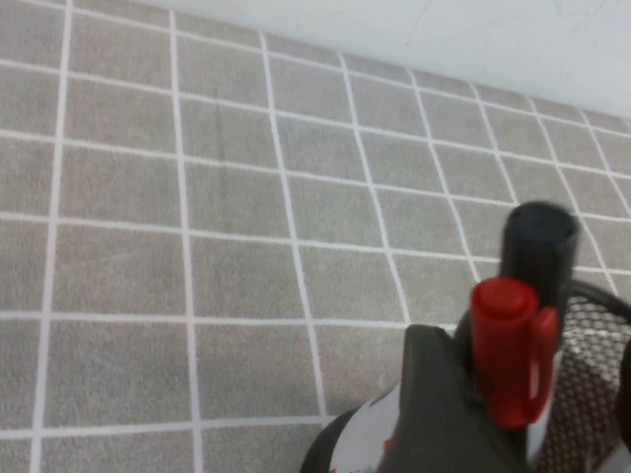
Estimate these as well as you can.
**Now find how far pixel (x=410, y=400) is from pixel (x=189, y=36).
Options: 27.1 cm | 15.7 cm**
27.1 cm

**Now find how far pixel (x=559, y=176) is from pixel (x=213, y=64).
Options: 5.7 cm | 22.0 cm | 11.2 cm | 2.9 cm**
22.0 cm

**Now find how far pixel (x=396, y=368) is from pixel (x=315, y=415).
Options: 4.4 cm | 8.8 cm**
4.4 cm

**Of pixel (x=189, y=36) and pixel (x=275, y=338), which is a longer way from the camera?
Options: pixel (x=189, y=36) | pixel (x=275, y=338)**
pixel (x=189, y=36)

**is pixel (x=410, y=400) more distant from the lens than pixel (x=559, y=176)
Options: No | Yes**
No

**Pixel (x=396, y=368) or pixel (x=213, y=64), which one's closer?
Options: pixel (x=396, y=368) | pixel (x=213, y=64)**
pixel (x=396, y=368)

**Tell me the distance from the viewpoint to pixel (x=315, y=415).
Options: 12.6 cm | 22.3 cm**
22.3 cm

